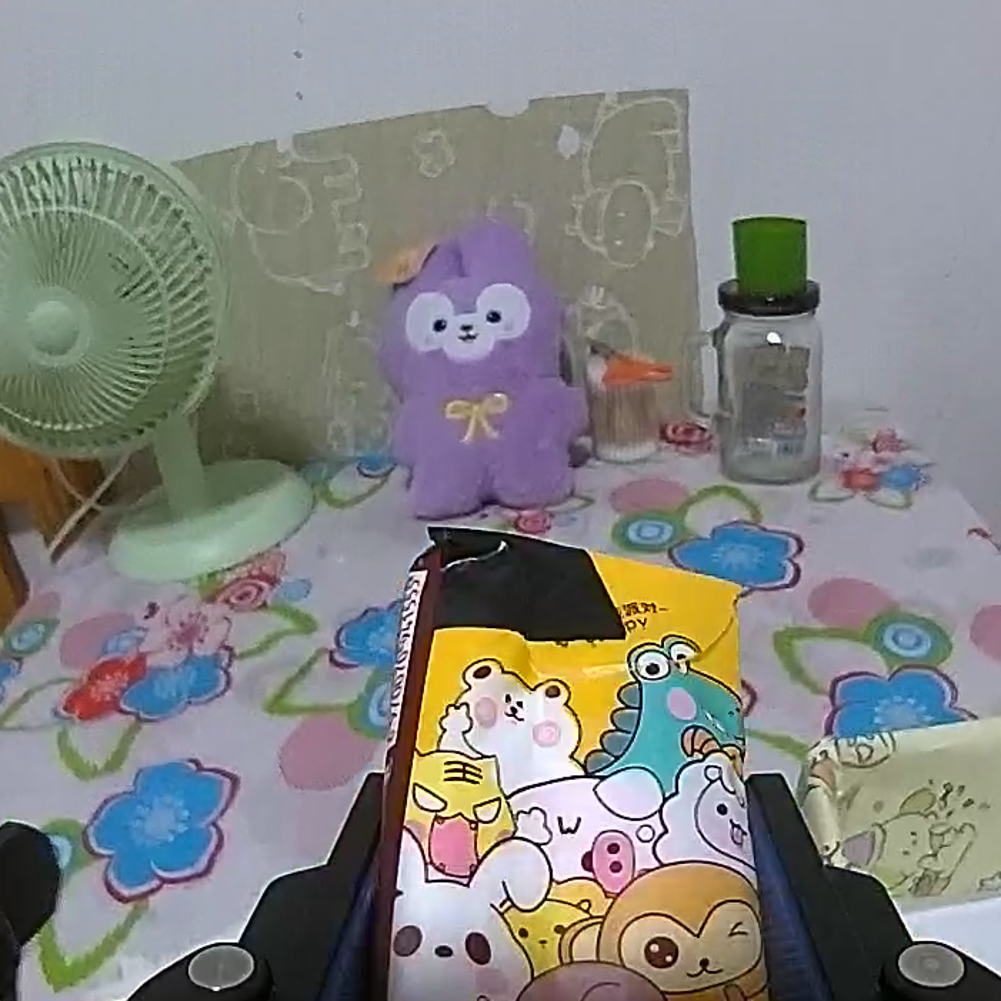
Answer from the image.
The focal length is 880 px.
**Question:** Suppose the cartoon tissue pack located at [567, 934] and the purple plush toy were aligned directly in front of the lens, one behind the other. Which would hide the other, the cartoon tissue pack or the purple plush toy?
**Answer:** the cartoon tissue pack

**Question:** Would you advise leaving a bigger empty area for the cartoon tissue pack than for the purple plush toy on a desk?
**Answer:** no

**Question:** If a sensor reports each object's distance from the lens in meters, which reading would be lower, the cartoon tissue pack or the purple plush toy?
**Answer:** the cartoon tissue pack

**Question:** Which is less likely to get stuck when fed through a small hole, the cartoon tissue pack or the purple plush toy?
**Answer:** the cartoon tissue pack

